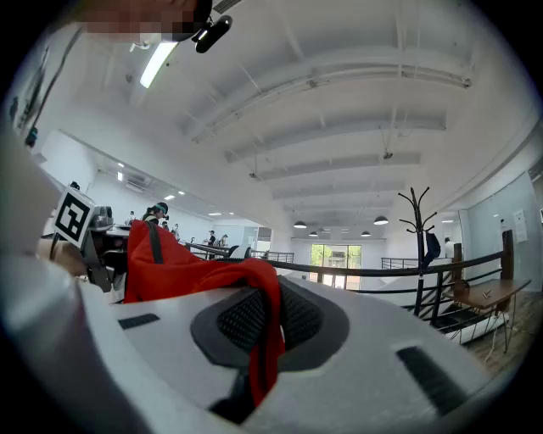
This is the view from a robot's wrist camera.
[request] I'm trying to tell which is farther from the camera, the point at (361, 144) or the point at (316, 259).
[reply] The point at (316, 259) sits farther back.
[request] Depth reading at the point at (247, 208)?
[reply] Somewhere near 4.77 metres.
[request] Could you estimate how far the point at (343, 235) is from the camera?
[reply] Approximately 7.05 metres.
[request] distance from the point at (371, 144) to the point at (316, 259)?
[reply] It's about 6.78 metres.
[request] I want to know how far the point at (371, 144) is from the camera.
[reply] About 2.51 metres.
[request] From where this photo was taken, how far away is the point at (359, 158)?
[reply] It's 3.10 metres away.
